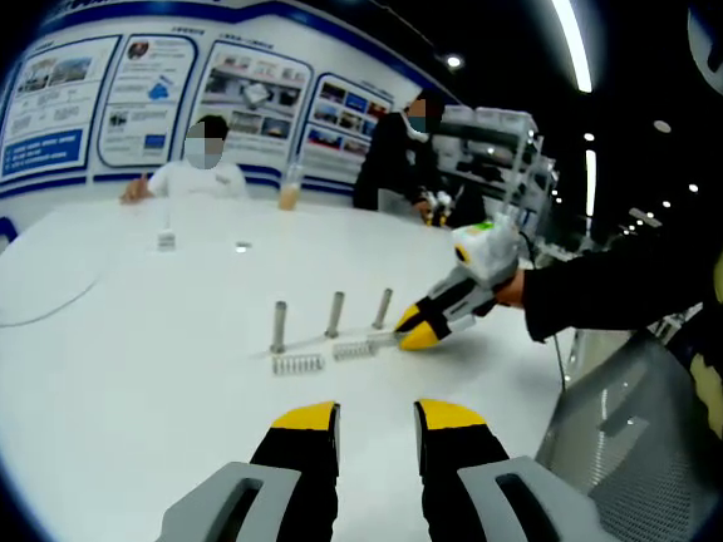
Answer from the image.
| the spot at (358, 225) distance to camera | 1030 mm. |
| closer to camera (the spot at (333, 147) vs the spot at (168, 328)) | The spot at (168, 328). |
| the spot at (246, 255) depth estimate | 491 mm. |
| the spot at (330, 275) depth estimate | 498 mm. |
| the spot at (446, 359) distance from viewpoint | 327 mm. |
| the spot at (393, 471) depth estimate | 164 mm. |
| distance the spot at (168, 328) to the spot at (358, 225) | 850 mm. |
